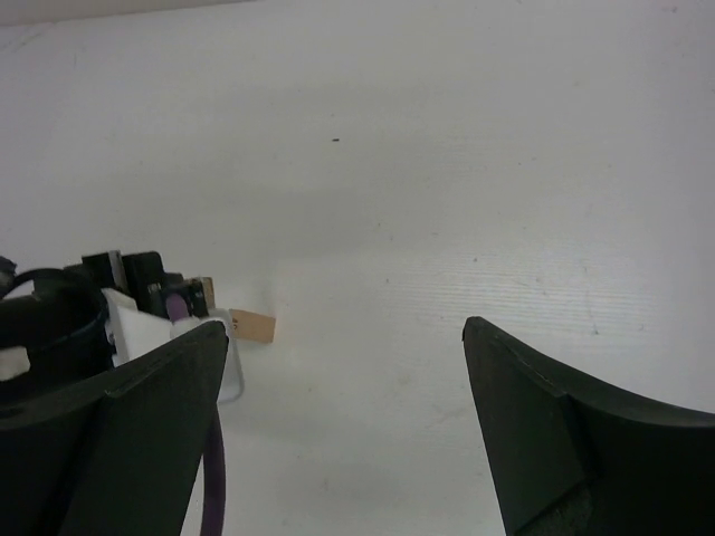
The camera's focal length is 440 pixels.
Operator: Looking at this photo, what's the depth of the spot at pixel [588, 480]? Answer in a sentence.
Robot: It's roughly 0.068 meters from the lens.
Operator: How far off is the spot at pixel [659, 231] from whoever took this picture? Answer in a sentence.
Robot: It's about 0.395 meters away.
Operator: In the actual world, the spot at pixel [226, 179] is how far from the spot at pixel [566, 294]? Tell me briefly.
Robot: Around 0.372 meters, point to point.
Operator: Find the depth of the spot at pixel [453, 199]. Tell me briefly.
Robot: Somewhere near 0.439 meters.
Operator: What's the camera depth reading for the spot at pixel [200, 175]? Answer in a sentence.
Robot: The spot at pixel [200, 175] sits about 0.502 meters away.
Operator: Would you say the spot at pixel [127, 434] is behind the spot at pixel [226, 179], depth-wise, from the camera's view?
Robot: No
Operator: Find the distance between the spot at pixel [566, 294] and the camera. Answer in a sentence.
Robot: The depth is 0.400 meters.
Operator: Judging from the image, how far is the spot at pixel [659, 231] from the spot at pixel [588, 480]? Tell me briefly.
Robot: Looks like 0.408 meters.
